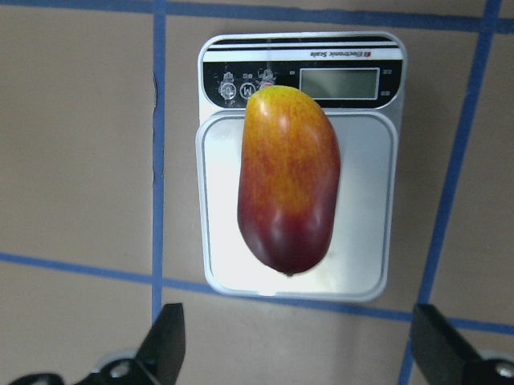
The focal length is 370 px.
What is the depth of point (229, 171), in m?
0.27
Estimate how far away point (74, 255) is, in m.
0.35
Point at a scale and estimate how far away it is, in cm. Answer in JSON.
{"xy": [350, 71], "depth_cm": 25.7}
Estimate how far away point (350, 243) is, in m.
0.28
